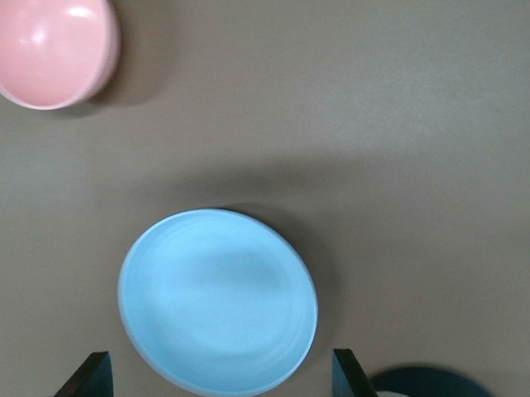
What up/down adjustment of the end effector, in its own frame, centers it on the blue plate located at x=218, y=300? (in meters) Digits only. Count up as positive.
-0.049

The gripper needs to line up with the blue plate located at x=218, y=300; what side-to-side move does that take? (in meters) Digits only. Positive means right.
-0.017

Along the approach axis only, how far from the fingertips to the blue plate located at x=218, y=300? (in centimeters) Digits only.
21.9

